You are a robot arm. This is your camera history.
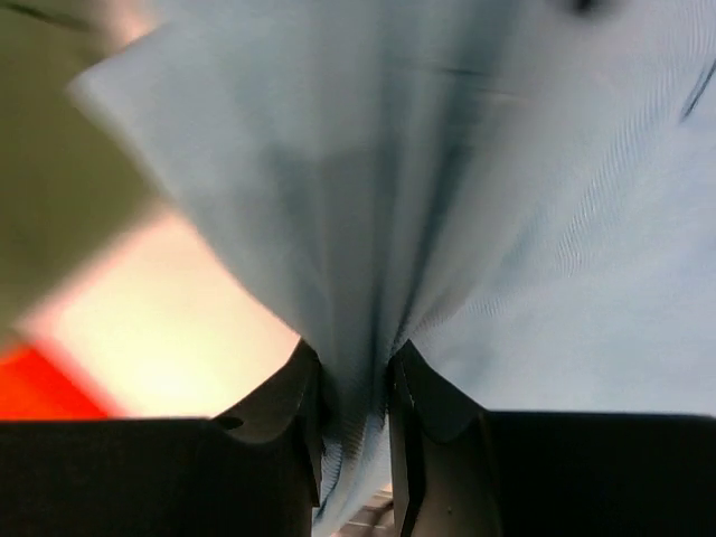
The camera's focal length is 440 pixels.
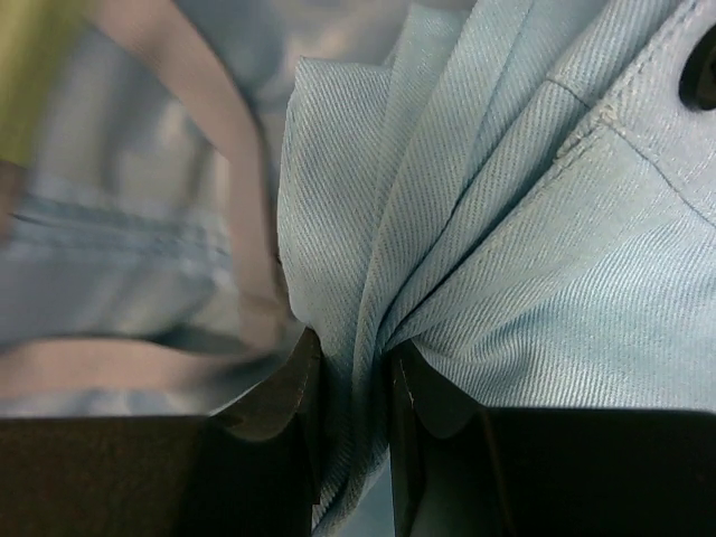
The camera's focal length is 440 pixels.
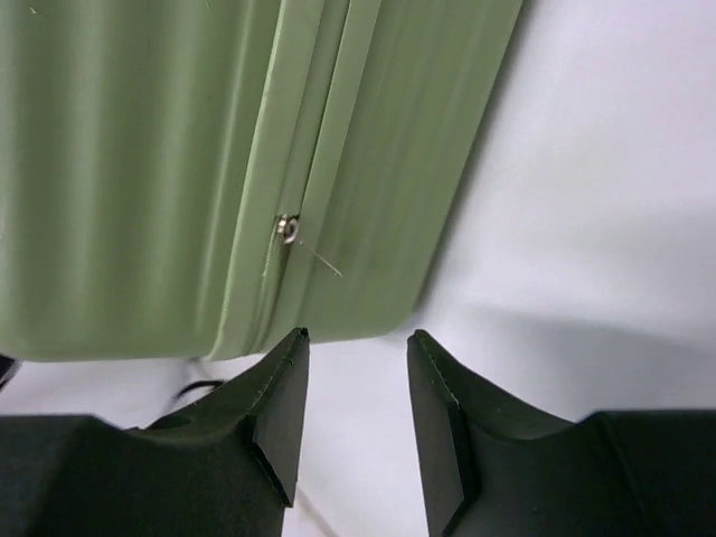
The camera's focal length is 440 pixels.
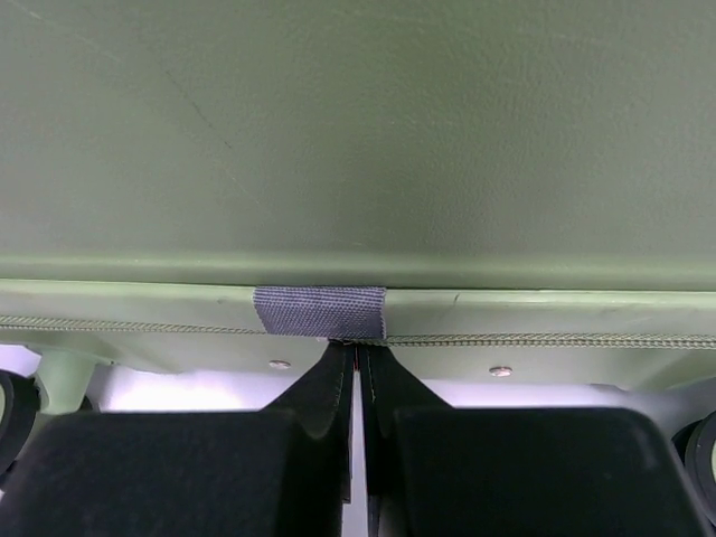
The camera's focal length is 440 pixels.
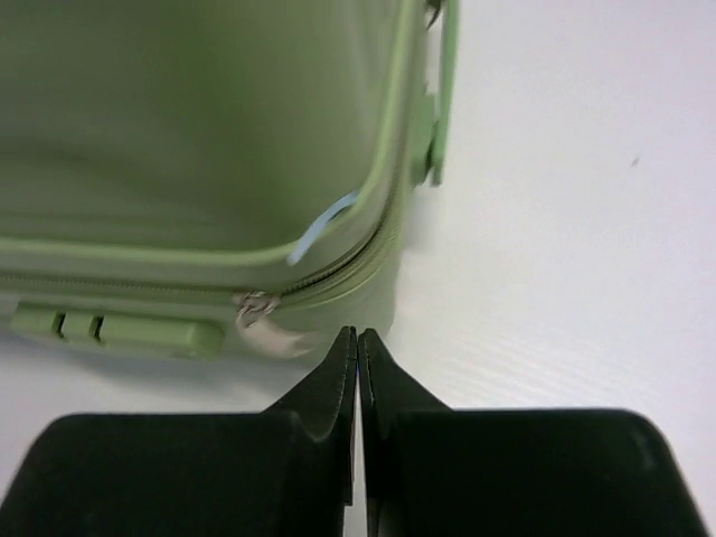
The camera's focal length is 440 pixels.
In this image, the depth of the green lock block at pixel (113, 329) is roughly 18.0 cm.
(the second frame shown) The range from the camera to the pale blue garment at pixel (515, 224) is 13.2 cm.
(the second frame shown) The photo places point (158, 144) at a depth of 16.3 cm.
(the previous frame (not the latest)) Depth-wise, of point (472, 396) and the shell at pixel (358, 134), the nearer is the shell at pixel (358, 134).
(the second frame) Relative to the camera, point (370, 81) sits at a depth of 13.7 cm.
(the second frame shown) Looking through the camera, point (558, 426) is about 3.4 cm away.
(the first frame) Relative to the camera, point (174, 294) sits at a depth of 29.6 cm.
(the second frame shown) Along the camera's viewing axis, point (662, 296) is 14.7 cm out.
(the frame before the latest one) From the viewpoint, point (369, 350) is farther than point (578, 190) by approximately 4.5 cm.
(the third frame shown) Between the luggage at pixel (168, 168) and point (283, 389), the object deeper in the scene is the luggage at pixel (168, 168).
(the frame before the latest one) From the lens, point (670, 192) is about 7.2 cm away.
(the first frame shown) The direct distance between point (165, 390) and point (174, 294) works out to 12.0 cm.
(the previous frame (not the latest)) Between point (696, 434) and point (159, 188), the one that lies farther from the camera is point (696, 434).
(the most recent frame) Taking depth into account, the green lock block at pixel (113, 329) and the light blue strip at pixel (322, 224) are 11.0 cm apart.
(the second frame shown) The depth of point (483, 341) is 13.9 cm.
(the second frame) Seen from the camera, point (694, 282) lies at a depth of 14.7 cm.
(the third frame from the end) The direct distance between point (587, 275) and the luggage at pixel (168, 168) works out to 19.9 cm.
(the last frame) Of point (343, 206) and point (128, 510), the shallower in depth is point (128, 510).
